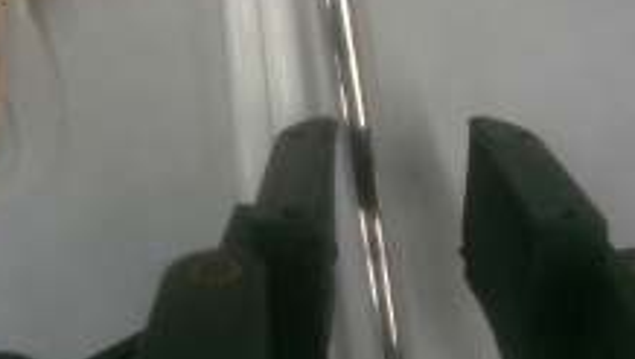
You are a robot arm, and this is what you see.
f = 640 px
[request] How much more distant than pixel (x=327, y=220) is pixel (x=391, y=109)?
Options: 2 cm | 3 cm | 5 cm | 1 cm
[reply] 5 cm
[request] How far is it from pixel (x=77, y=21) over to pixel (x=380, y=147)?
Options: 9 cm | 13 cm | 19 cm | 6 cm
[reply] 6 cm
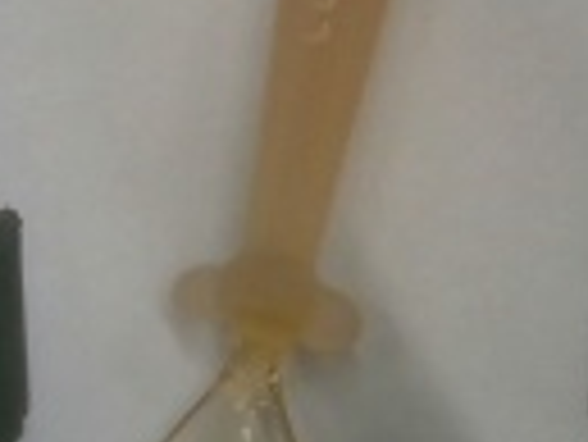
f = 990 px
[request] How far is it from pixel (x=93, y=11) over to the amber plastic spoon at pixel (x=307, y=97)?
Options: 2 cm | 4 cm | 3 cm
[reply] 4 cm
